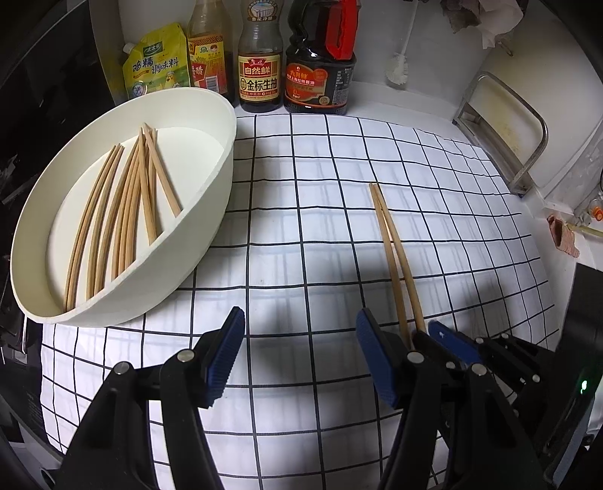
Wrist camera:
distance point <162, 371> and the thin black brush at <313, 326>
I can't tell, because I don't see any thin black brush.
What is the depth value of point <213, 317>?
approximately 16.7 cm
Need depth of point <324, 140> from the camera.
approximately 26.7 cm
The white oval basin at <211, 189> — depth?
approximately 12.9 cm
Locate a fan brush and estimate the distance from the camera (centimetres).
I'd need a view that shows the fan brush, and this one doesn't.
